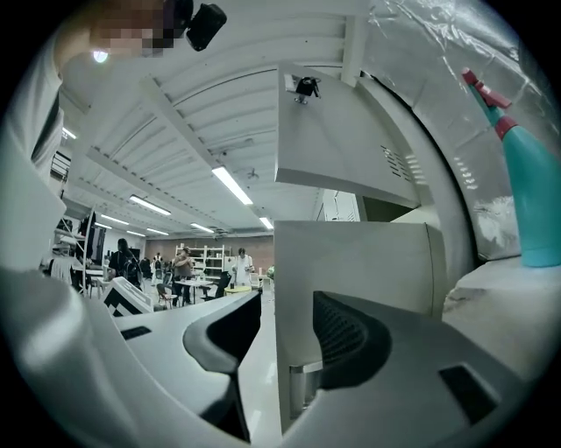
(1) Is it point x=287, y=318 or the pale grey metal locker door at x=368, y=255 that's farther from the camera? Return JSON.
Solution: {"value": "pale grey metal locker door at x=368, y=255"}
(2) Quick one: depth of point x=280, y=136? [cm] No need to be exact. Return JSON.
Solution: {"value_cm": 12}
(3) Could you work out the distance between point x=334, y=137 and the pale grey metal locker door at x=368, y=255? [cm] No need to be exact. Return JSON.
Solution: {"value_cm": 14}
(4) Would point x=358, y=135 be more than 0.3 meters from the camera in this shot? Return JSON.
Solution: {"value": false}
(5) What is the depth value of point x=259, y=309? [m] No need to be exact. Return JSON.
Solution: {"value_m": 0.10}
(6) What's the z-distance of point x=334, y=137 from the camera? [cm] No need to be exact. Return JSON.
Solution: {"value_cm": 14}
